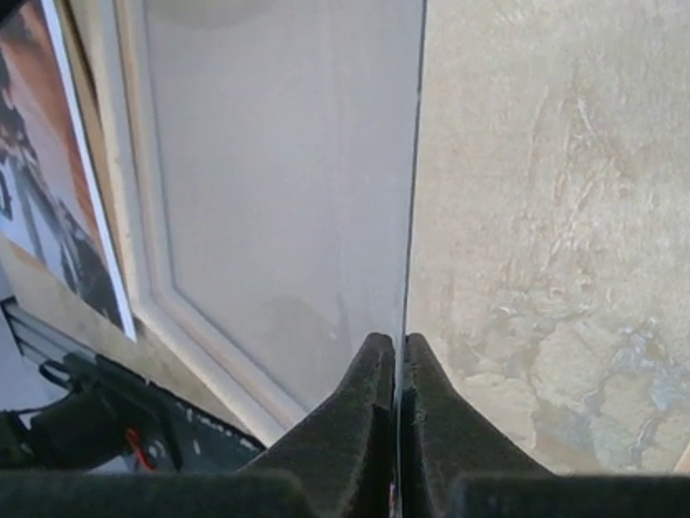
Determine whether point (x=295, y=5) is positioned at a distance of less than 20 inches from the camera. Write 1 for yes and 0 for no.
1
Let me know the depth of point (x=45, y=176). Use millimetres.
547 millimetres.
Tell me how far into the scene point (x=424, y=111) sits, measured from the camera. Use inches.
9.3 inches.
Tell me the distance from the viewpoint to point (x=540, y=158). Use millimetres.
207 millimetres.
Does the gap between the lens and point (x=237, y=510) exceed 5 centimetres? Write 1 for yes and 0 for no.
0
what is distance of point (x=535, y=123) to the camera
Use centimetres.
20.4 centimetres.
